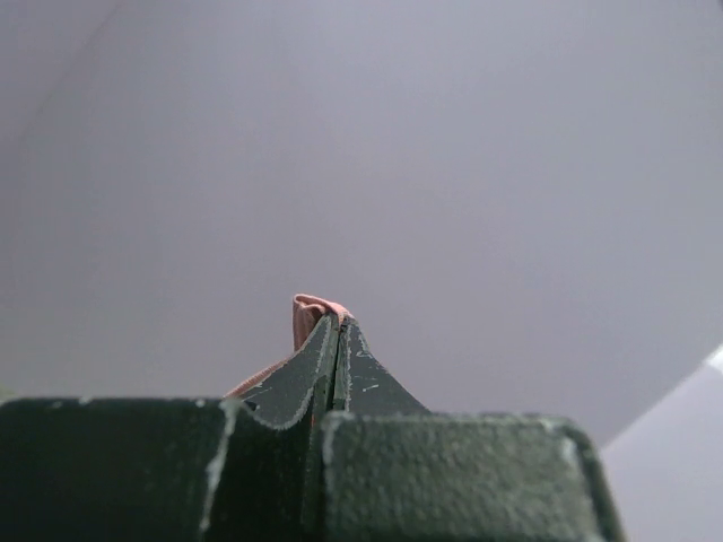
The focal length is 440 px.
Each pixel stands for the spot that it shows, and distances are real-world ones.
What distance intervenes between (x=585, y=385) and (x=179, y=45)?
3.096 feet

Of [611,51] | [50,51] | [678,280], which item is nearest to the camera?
[50,51]

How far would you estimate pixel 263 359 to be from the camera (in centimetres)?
77.6

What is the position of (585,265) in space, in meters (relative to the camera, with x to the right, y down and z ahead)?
(0.410, -0.015, 0.799)

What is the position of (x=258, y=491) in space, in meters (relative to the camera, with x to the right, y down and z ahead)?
(-0.011, 0.023, 0.047)

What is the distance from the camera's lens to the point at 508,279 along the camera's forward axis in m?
0.787

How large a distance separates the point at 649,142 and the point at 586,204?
0.138 m

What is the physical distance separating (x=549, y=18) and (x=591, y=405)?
2.442 feet

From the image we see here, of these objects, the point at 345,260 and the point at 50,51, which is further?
the point at 345,260

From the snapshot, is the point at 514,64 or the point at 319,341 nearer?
the point at 319,341

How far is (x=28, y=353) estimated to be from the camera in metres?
0.704

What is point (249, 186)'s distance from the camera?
671mm

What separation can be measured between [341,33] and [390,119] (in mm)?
135

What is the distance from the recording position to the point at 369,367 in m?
0.098

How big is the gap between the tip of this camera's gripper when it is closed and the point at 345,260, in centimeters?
58.5

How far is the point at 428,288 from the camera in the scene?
77.2cm

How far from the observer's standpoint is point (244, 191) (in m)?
0.672

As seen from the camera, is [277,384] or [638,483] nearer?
[277,384]

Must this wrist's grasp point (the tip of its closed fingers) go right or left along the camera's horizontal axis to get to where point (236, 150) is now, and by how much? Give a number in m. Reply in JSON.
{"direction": "left", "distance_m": 0.176}

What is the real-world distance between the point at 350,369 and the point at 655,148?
2.768ft

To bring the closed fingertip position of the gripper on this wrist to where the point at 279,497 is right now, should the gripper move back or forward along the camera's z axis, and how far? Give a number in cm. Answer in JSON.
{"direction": "back", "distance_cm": 9.4}

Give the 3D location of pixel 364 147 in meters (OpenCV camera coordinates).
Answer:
(0.007, -0.193, 0.673)

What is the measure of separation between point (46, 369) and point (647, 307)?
1.086 meters

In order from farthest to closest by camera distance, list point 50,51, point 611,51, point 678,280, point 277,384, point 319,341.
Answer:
1. point 678,280
2. point 611,51
3. point 50,51
4. point 319,341
5. point 277,384

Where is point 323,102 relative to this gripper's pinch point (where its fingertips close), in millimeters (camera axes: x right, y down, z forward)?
(-47, -268, 494)

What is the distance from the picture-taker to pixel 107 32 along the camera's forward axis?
57.5cm

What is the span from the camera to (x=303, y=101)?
63.9 centimetres
